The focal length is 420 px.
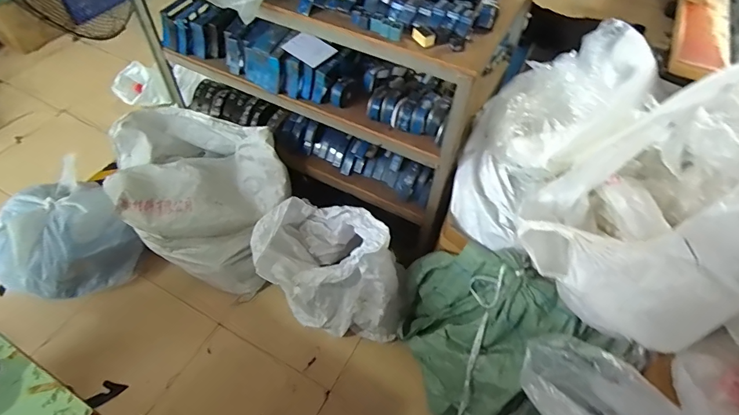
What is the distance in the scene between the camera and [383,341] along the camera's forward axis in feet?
5.088

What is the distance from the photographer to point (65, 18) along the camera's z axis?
5.649 ft

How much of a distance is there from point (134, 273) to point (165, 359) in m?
0.351

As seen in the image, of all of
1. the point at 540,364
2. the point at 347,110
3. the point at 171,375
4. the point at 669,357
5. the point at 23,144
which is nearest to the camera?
the point at 540,364

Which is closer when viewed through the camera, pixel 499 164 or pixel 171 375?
pixel 499 164

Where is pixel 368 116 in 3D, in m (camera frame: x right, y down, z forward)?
(-0.003, -0.266, 1.238)

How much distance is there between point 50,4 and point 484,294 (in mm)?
1832

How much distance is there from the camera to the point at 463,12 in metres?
1.007

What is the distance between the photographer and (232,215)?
1.414 m

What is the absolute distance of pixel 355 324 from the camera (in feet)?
4.917

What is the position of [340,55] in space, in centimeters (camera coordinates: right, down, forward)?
(-8.7, -45.1, 125.7)

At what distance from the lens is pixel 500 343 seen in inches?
45.05

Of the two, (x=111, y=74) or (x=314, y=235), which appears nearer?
(x=314, y=235)

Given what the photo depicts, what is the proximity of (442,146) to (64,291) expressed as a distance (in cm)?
130.7

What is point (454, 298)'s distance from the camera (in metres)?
1.226

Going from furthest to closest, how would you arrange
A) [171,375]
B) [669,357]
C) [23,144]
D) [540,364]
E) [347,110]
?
[23,144]
[171,375]
[347,110]
[669,357]
[540,364]

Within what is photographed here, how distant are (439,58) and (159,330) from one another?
128.7 cm

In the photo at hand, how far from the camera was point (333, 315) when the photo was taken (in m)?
1.524

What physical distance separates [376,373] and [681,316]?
1001 millimetres

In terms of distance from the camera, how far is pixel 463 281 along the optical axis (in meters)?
1.169

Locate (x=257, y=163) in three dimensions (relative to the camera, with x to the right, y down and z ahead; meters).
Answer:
(-0.375, -0.146, 1.414)

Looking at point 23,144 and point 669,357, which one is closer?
point 669,357

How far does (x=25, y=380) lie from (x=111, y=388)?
72.6 cm
